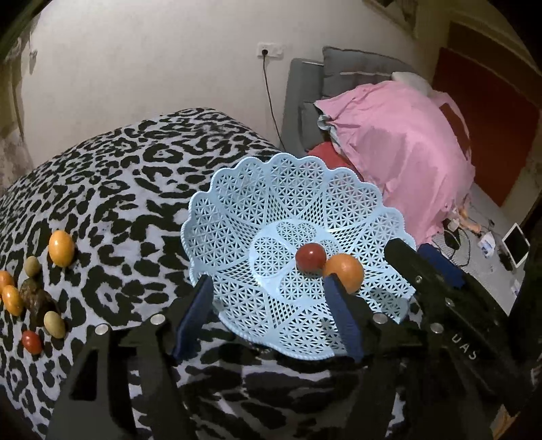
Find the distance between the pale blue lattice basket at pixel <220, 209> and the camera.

I'd estimate 205 millimeters.

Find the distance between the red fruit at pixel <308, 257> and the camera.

I'd estimate 185 millimeters.

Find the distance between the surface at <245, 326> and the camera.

I'd estimate 122 millimeters.

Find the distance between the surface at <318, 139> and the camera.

I'd estimate 1220 millimeters.

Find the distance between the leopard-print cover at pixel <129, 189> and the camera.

I'd estimate 245 millimeters.

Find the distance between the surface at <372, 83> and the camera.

I'd estimate 1136 millimeters.

